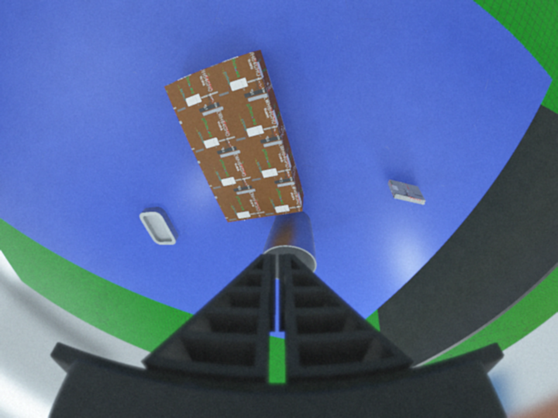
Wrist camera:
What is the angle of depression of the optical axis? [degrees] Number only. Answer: 51
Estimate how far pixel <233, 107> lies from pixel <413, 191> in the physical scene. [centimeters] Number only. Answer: 26.9
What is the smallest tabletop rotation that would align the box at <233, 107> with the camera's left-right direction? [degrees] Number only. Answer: 74
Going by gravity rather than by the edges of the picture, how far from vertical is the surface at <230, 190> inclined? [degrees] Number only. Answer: 90
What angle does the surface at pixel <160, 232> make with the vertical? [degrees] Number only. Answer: 90
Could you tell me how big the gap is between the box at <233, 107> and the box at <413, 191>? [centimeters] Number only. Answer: 12.8
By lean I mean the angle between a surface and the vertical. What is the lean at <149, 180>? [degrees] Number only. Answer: 90
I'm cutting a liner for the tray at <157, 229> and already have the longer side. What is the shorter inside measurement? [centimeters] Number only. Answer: 4.2
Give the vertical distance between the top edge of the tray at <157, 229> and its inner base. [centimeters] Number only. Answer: 0.8
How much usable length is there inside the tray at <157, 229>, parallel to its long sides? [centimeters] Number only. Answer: 6.9
